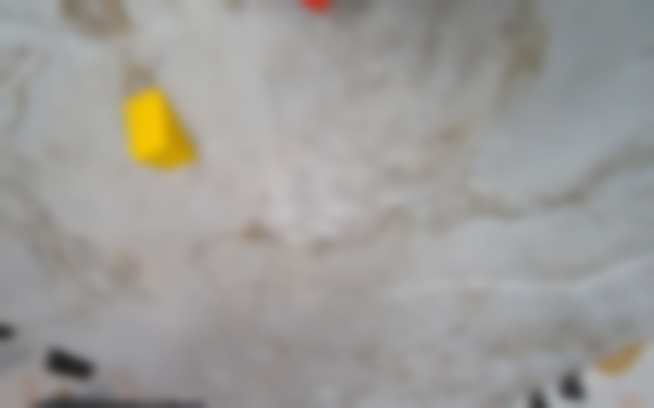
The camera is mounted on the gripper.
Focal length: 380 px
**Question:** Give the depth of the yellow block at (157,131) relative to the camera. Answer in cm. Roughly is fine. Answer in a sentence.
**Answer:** From the viewpoint of this photo, the yellow block at (157,131) is 24 cm away.

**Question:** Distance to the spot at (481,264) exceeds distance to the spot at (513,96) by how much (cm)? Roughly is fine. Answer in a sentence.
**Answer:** The distance from the camera to the spot at (481,264) exceeds that to the spot at (513,96) by 9 cm.

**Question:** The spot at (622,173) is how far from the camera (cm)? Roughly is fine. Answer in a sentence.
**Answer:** In camera coordinates, the spot at (622,173) has a depth of 32 cm.

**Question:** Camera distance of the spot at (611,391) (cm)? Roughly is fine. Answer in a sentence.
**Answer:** The range from the camera to the spot at (611,391) is 47 cm.

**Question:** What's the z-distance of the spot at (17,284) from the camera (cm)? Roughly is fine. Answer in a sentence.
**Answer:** The depth of the spot at (17,284) is 34 cm.

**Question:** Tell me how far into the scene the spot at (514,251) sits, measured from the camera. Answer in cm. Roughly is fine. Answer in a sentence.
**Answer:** Relative to the camera, the spot at (514,251) sits at a depth of 36 cm.

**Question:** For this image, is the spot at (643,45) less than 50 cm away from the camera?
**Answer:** Yes.

